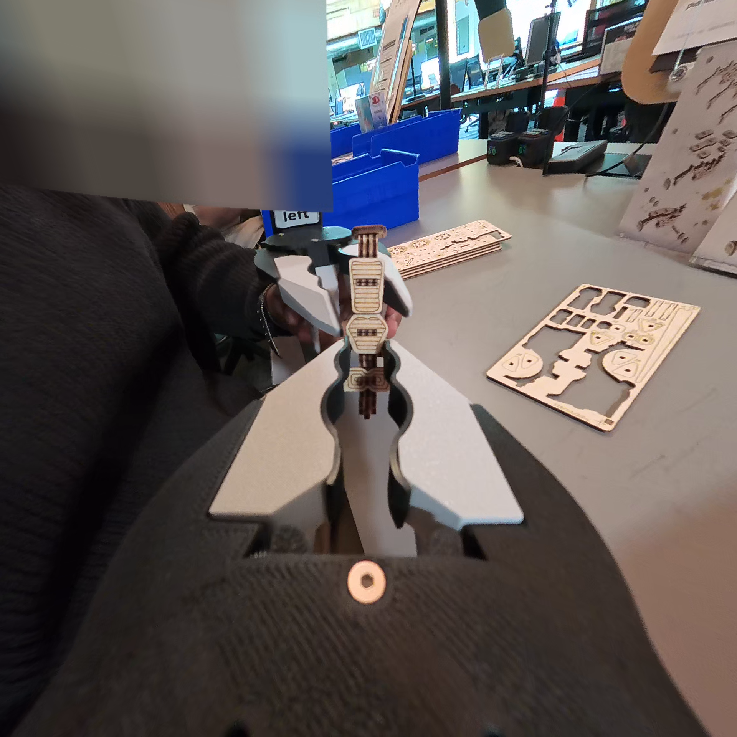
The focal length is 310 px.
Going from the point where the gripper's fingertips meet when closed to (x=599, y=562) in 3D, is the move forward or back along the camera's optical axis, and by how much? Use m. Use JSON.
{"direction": "back", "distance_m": 0.096}

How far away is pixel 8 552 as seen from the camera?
5.25 inches

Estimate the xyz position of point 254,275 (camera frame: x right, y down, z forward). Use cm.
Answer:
(-13.0, -10.7, 35.4)

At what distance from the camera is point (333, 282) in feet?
0.851

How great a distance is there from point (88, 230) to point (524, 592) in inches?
11.88

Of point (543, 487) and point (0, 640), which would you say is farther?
point (0, 640)

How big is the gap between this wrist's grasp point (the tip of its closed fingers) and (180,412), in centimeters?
18.6

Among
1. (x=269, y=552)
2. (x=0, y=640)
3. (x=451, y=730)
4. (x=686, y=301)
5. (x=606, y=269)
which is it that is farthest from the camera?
(x=606, y=269)

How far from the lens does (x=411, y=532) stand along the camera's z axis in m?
0.184

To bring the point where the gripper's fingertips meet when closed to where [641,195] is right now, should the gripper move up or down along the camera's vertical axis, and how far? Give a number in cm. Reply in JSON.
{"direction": "up", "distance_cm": 17.7}

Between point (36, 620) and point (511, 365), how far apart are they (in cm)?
31.9

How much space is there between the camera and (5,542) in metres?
0.133

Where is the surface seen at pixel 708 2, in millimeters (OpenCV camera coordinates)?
(313, -337, 285)

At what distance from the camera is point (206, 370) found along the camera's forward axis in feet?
1.159

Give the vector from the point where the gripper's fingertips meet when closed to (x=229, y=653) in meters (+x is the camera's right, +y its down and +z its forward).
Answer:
(-0.019, 0.054, -0.110)

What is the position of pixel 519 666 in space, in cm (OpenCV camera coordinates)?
(2.0, 4.0, 4.2)

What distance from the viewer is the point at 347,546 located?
18.8cm

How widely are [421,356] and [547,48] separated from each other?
8.049 feet

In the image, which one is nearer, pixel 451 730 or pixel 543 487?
pixel 451 730

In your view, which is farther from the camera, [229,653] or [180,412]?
[180,412]

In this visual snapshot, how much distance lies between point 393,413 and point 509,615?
7.0cm

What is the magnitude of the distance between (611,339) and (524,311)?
7.9 centimetres

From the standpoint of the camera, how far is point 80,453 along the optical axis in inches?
6.57

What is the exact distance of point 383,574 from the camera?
0.168ft

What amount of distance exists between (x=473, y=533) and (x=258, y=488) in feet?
0.152

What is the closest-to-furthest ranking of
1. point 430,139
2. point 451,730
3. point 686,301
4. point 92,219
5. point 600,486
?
point 451,730, point 600,486, point 92,219, point 686,301, point 430,139

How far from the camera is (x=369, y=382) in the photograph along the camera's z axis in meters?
0.149
